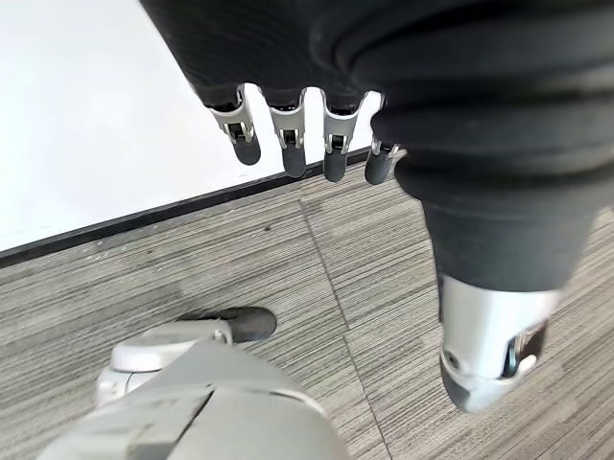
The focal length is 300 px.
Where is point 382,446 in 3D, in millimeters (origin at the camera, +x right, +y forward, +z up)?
(143, 625, -414)

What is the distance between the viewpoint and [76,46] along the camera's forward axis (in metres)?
0.29

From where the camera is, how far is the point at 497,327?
0.07 m

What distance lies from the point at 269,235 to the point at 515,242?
578mm

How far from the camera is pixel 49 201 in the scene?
0.45 m

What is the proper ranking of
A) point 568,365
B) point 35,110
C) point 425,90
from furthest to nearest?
point 568,365, point 35,110, point 425,90

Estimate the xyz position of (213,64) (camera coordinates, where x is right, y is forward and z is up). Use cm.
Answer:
(-2.5, 7.4, 4.5)

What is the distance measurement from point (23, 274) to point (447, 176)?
67.4 centimetres

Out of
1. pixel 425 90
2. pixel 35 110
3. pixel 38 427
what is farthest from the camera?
pixel 38 427

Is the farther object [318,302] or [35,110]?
[318,302]

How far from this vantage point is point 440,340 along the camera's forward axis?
2.284ft

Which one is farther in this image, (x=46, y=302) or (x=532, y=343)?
(x=46, y=302)

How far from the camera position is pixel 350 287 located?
652mm

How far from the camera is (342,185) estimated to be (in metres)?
0.68

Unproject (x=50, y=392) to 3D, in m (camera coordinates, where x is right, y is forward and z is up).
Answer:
(-0.426, 0.483, -0.236)

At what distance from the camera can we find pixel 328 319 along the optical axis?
0.63 m

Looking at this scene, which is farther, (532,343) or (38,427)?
(38,427)

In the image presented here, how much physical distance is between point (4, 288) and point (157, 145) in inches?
14.15

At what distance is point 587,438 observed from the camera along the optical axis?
796mm

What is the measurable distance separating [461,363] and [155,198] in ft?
1.92

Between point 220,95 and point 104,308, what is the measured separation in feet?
1.81

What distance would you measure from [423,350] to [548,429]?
16.68 inches

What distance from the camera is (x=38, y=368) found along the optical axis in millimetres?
483
